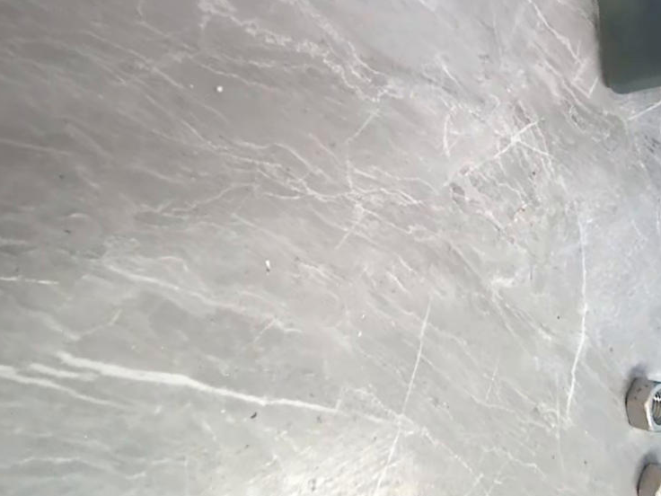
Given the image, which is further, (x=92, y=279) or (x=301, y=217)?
(x=301, y=217)

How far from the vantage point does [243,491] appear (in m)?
0.19

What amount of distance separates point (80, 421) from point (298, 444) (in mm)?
62

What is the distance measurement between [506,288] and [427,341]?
0.04 metres

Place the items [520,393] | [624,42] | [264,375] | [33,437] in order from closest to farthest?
[33,437] → [264,375] → [520,393] → [624,42]

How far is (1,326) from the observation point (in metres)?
0.17

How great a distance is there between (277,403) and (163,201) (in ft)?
0.22

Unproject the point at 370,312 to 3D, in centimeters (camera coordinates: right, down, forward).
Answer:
(1.5, 2.1, 21.3)

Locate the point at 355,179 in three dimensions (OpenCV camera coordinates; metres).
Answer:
(0.010, -0.022, 0.211)

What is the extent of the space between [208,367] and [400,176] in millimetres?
88

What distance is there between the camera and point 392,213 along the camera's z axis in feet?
0.72

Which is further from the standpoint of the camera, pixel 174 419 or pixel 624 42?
pixel 624 42

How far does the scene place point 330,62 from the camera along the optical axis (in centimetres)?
20.8

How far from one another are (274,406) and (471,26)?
15.6 cm

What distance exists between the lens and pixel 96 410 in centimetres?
17.4

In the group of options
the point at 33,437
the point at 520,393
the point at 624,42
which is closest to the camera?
the point at 33,437

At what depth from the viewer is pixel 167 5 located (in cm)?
18.4

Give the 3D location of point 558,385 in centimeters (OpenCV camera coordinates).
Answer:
(10.3, 5.8, 25.9)

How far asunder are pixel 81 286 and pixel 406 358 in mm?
105

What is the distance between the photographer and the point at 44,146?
170 mm

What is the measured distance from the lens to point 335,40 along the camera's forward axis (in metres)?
0.21

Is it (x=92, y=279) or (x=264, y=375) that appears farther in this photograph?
(x=264, y=375)

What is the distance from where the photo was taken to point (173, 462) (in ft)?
0.60
